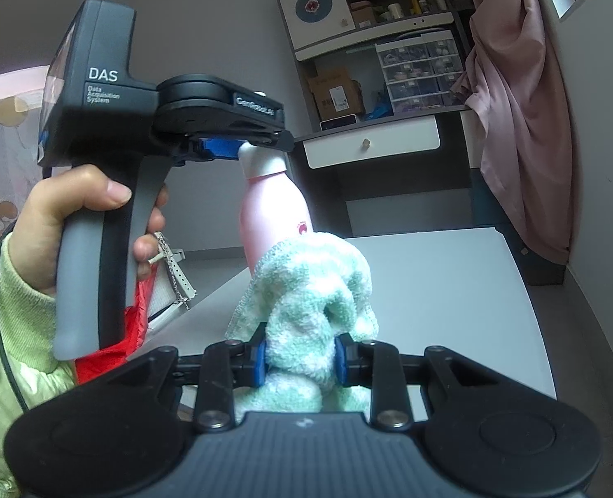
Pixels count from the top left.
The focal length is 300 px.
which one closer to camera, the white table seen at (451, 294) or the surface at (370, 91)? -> the white table seen at (451, 294)
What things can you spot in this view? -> I can see two gripper devices, a hand, a pink bottle with a white top, a fluffy pale green cloth, a white table, a pink curtain-like cloth, a cardboard box, a set of clear drawers and some shelves.
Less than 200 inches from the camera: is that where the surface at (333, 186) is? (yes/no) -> yes
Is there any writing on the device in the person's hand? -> Yes, there is white lettering on it.
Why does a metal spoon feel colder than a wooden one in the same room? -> Metal conducts heat away from your skin faster than wood does, so it feels colder even at the same temperature.
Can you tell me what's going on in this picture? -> A gripper in the foreground holds a fluffy pale green cloth against a pink bottle, while a person's hand holds another gripper device at the bottle's white top, over a white table.
